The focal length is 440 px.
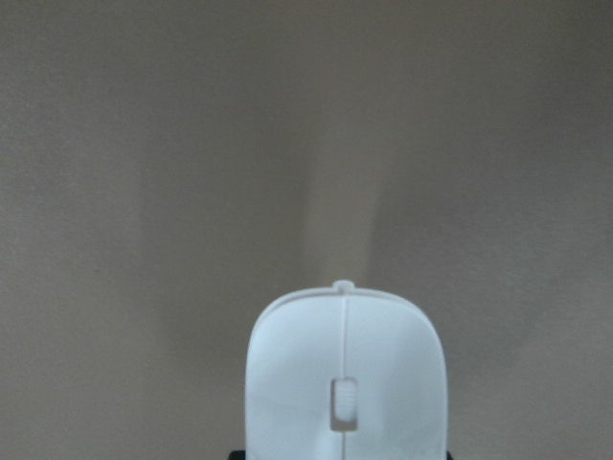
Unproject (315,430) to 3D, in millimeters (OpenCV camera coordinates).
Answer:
(3, 55, 123)

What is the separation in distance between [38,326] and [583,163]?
22.3 centimetres

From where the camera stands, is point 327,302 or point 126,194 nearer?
point 327,302

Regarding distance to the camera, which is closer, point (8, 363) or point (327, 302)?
point (327, 302)

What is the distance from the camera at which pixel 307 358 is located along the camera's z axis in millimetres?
123

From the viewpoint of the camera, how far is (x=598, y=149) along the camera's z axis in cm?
15.8

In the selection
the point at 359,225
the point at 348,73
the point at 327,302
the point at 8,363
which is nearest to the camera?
the point at 327,302

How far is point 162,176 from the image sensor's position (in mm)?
162

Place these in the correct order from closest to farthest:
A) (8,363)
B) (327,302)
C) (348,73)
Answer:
(327,302), (348,73), (8,363)

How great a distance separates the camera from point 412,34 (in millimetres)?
143

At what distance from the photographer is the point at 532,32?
143 millimetres

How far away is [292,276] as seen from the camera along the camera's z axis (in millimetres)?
178

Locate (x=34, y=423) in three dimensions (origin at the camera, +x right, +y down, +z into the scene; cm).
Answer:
(-12.5, 8.8, 20.3)

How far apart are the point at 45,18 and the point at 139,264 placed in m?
0.09

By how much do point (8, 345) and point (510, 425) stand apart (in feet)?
0.74

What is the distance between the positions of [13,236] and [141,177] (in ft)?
0.19

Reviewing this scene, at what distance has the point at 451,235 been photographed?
0.563 feet

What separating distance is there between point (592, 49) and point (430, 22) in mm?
55

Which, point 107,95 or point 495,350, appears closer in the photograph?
point 107,95

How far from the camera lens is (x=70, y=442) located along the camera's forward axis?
0.21 metres

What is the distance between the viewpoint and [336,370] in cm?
12.3

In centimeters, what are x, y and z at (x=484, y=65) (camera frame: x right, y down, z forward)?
(5.9, -5.5, 14.7)

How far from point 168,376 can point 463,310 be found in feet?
0.43
